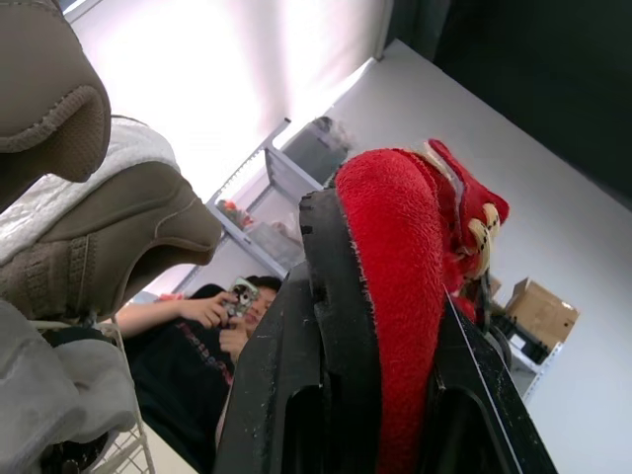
Prompt: How far is pixel (139,179) from me, looking through this camera (mm)?
Response: 237

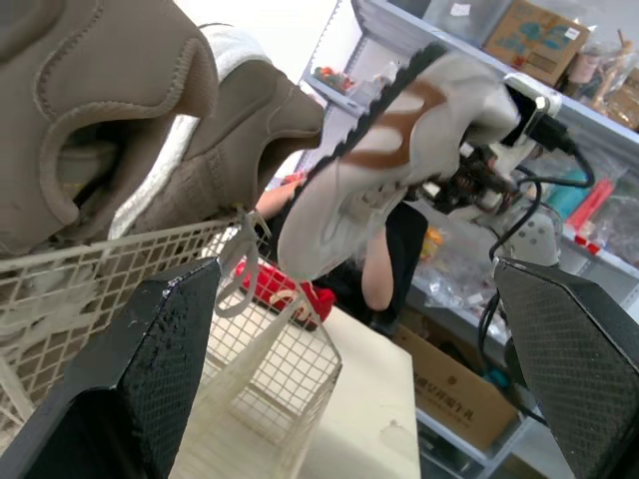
Prompt: How far is pixel (386,371) from me, looking through this camera (mm)?
Response: 665

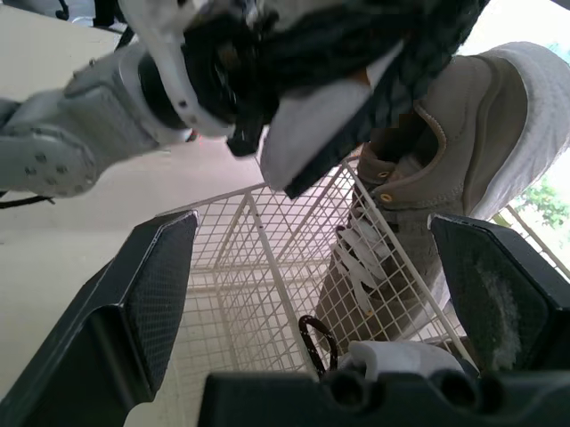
Prompt: How far is pixel (365,181) from me, looking through this camera (mm)?
Response: 254

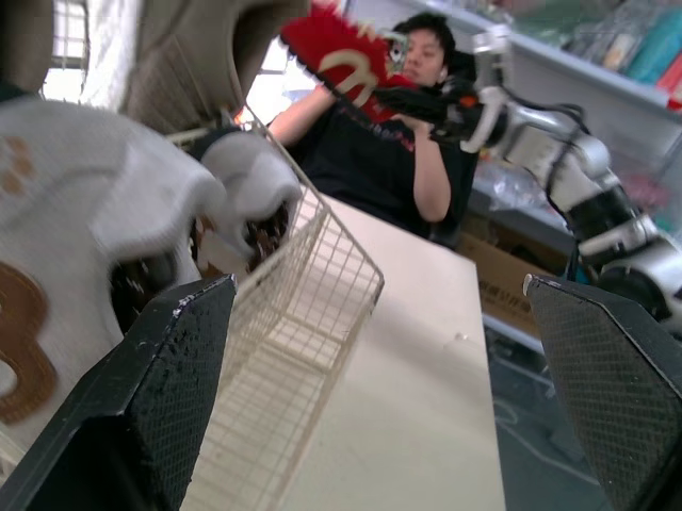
Prompt: How far is pixel (496,91) from me, looking through this camera (mm)?
Response: 405

